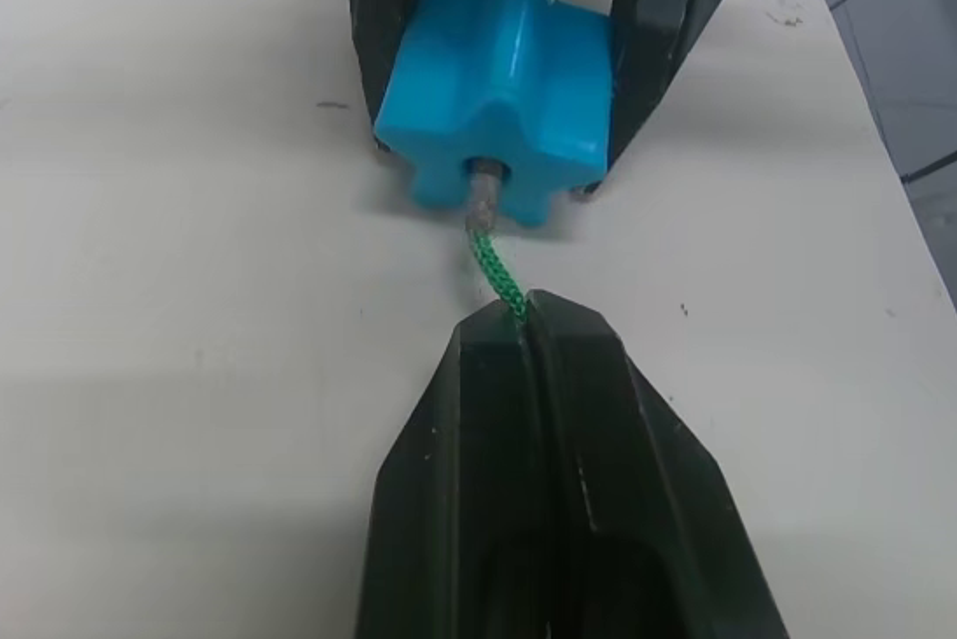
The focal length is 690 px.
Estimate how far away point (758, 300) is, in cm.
11.2
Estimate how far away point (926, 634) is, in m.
0.087
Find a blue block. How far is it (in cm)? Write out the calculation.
Position in the image: (501, 77)
Edge pixels: (397, 60), (610, 101)
Span in the image = √((610 − 397)² + (101 − 60)²) = 217 px
Physical span ≈ 3.3 cm
Depth = focal length × physical span / span in the image = 690 × 3.3 / 217 = 10.5 cm
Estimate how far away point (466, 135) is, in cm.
10.0
